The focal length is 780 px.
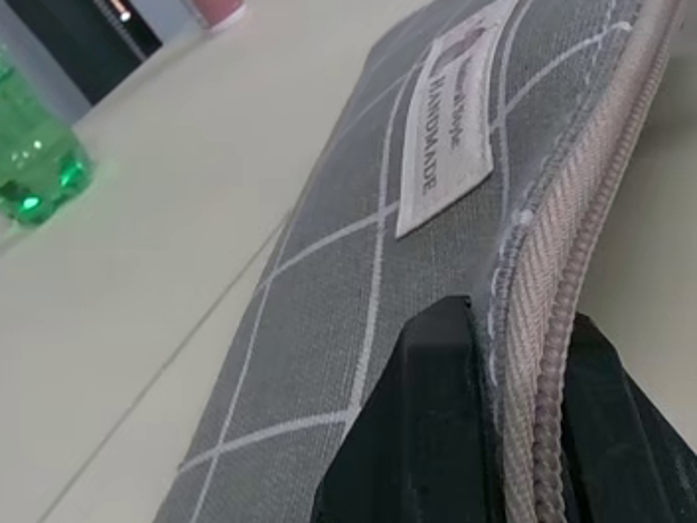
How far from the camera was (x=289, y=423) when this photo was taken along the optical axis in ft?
0.445

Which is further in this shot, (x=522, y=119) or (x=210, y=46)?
(x=210, y=46)

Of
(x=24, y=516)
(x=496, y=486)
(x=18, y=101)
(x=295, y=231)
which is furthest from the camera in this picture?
(x=18, y=101)

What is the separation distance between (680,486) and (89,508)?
19.2 cm

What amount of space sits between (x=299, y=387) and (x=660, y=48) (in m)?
0.082

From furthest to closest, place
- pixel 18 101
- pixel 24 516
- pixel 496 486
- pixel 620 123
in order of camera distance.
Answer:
pixel 18 101 → pixel 24 516 → pixel 620 123 → pixel 496 486

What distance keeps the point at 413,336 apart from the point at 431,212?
60mm

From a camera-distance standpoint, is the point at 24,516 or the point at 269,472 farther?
the point at 24,516

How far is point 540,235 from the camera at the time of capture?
0.080 metres

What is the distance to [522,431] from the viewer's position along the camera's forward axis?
0.067 metres

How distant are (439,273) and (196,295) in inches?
6.99

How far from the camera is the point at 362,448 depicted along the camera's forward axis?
7.0 centimetres

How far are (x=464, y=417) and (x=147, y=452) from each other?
176 millimetres

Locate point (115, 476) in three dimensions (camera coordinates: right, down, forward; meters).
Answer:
(-0.065, 0.061, 0.225)

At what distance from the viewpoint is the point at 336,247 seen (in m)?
0.159

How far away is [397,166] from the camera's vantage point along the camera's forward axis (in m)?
0.157

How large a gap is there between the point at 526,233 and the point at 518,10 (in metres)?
0.092

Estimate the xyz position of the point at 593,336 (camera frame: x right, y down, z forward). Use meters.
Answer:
(0.024, 0.007, 0.075)

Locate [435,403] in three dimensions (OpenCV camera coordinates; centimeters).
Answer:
(0.8, 1.3, 6.9)

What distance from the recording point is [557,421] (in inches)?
2.66

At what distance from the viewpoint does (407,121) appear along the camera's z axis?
0.166 metres

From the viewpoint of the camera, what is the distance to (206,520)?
0.454 ft

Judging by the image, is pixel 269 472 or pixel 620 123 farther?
pixel 269 472
